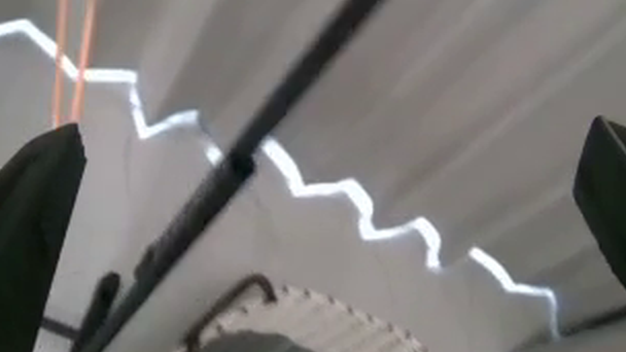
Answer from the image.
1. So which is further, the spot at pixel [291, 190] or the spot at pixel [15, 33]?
The spot at pixel [291, 190] is further away.
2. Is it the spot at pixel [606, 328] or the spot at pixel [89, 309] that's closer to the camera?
The spot at pixel [89, 309] is in front.
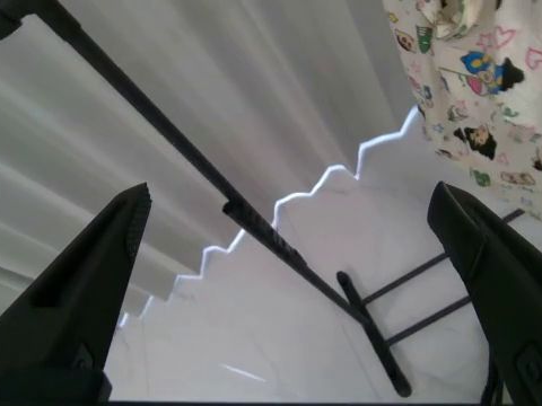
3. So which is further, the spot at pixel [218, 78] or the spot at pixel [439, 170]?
The spot at pixel [439, 170] is further away.
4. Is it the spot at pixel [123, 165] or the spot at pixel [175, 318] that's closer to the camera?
The spot at pixel [123, 165] is in front.
